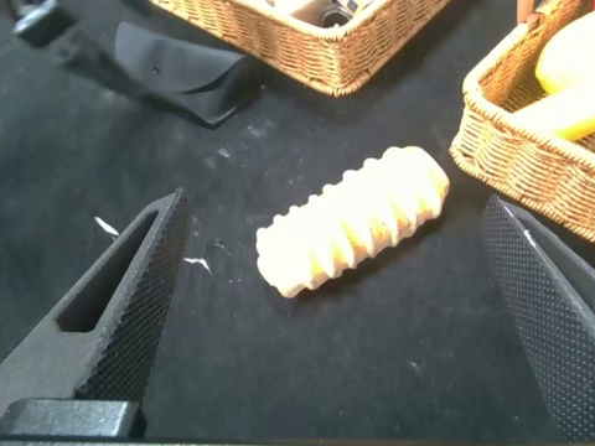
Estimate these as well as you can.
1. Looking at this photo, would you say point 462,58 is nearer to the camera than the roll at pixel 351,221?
no
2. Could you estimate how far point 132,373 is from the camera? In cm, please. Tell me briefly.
Point 132,373 sits 8.6 cm from the camera.
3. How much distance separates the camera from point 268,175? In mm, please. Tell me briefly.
The estimated depth of point 268,175 from the camera is 345 mm.
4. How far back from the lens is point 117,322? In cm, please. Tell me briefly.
The camera is separated from point 117,322 by 8.1 cm.
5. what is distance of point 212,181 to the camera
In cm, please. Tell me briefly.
From where the picture was taken, point 212,181 is about 35.3 cm away.
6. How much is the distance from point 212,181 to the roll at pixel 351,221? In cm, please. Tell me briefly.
The distance from point 212,181 to the roll at pixel 351,221 is 14.2 cm.
